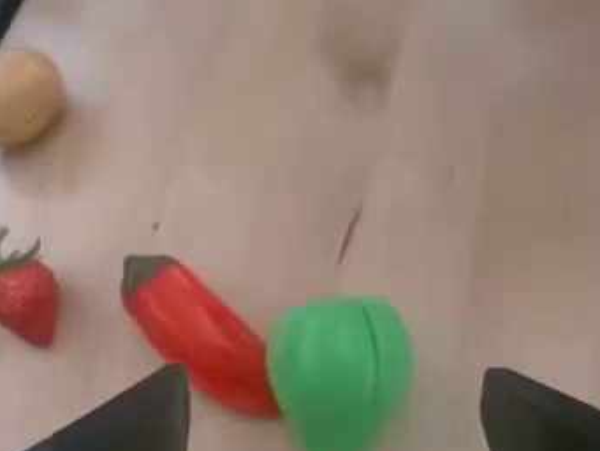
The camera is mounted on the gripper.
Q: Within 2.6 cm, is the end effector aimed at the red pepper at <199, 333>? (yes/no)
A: No
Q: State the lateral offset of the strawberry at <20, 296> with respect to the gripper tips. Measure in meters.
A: 0.115 m left, more or less.
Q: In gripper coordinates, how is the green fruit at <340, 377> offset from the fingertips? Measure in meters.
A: It's 0.010 m right, 0.029 m down and 0.071 m forward.
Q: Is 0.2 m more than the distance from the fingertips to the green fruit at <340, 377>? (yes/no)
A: Yes
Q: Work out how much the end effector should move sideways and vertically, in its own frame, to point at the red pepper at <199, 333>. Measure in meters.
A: The alignment correction needed for the red pepper at <199, 333> in the gripper frame is 0.039 m left and 0.027 m down.
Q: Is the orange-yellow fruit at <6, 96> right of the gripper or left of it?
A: Left, as far as I can tell.
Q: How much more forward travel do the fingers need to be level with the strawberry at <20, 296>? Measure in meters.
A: Close to 0.123 m.
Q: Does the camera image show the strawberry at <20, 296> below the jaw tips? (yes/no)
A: No.
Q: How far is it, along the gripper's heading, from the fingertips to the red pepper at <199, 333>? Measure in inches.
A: Estimated 4.0 in.
